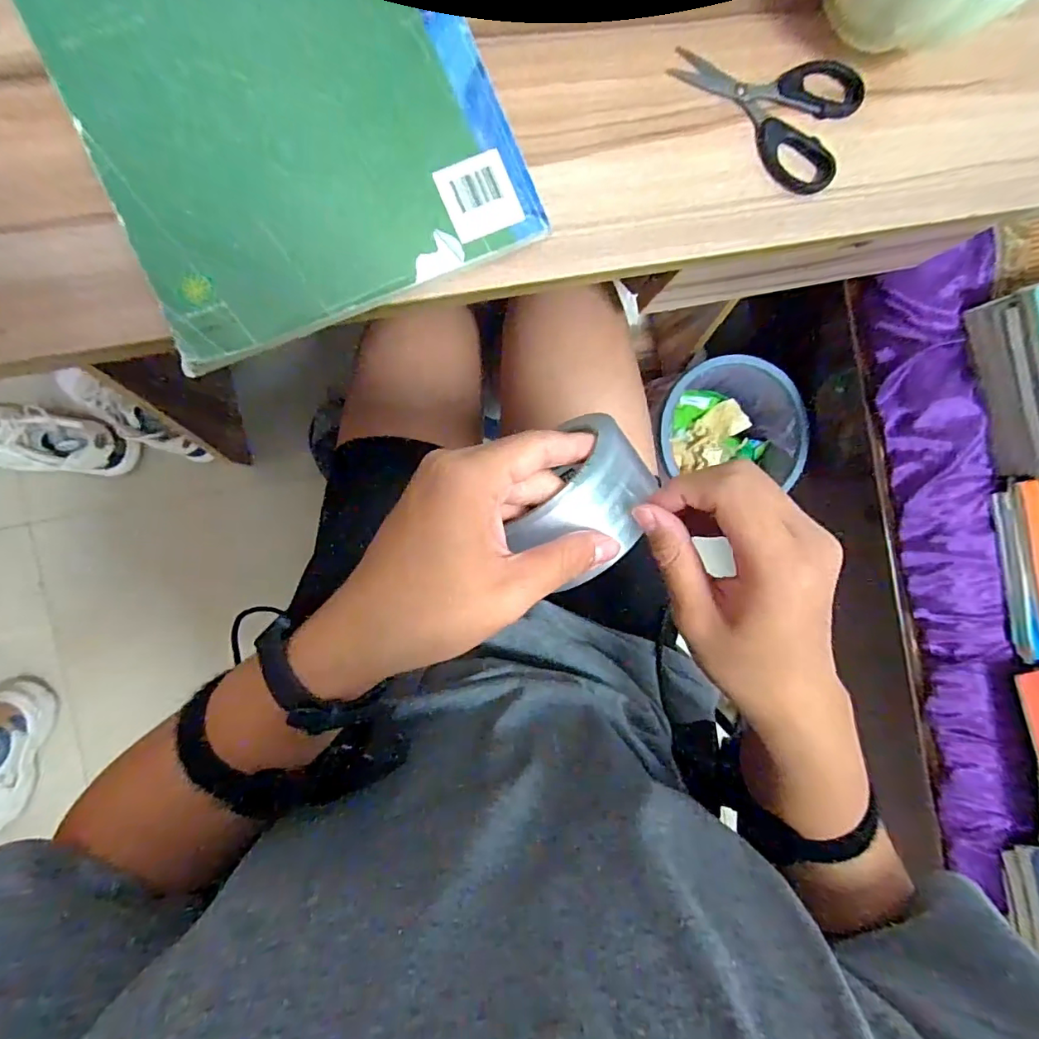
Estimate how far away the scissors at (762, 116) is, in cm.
30.0
